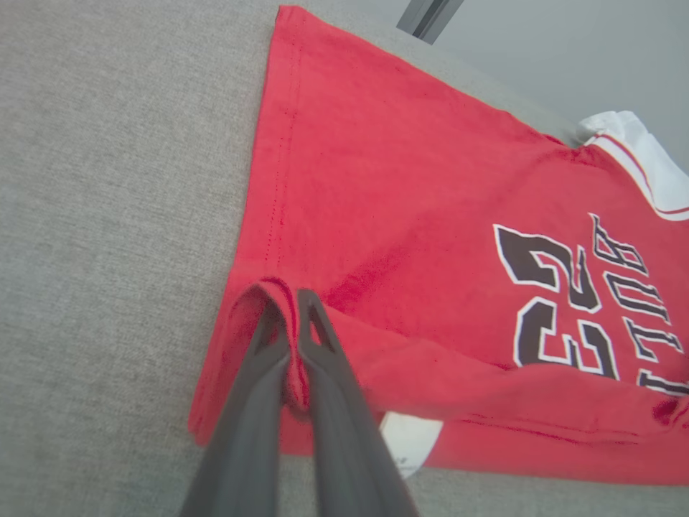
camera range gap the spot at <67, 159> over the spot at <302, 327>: 3 cm
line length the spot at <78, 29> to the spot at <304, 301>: 17 cm
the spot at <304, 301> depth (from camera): 9 cm
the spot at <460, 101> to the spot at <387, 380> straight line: 20 cm
